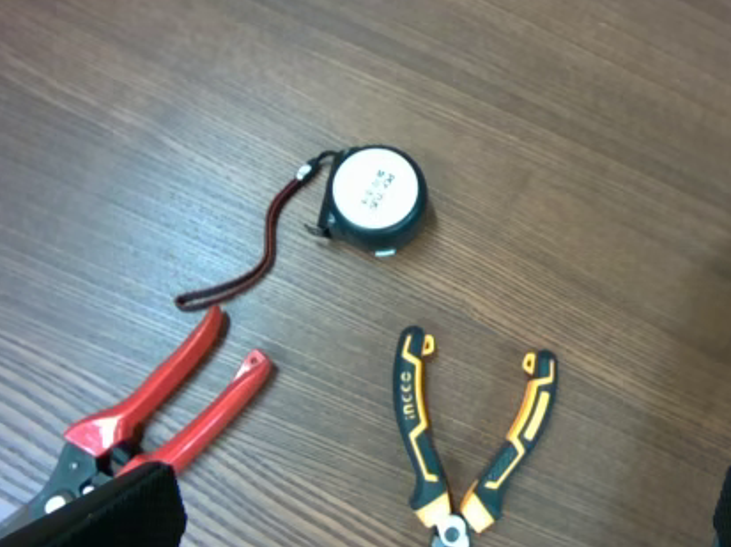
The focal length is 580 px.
<question>If the arm is centered on the orange-and-black pliers at 430,505 and needs to be centered on the red pliers at 101,454, does it move right or left in the camera view?</question>
<answer>left</answer>
<question>Which way should the red pliers at 101,454 slide to get closer to the centre of the photo, right or left?</question>
<answer>right</answer>
